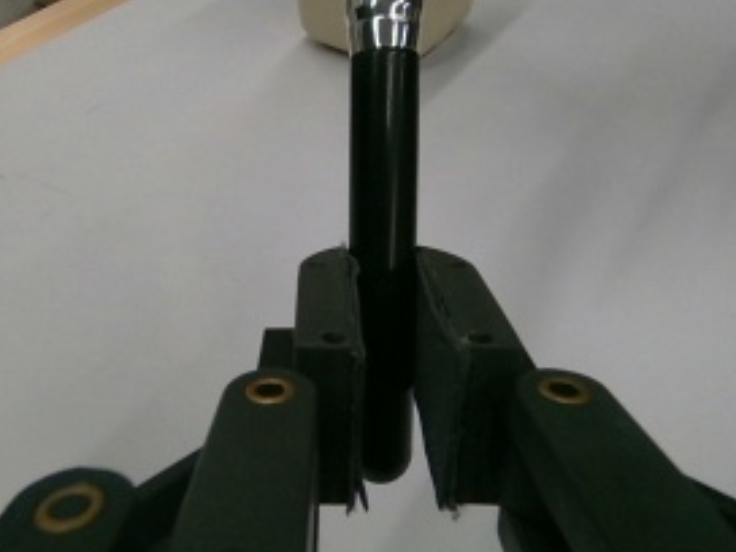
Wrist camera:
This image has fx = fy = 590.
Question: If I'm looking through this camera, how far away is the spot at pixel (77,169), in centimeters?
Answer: 26.9 centimeters

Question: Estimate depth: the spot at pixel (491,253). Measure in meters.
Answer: 0.228 meters

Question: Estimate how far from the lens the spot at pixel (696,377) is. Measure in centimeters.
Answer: 19.2 centimeters

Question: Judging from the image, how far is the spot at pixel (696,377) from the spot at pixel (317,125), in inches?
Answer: 7.5 inches

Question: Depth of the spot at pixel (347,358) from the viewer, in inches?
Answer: 2.8 inches

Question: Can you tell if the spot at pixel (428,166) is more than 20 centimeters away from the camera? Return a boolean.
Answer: True

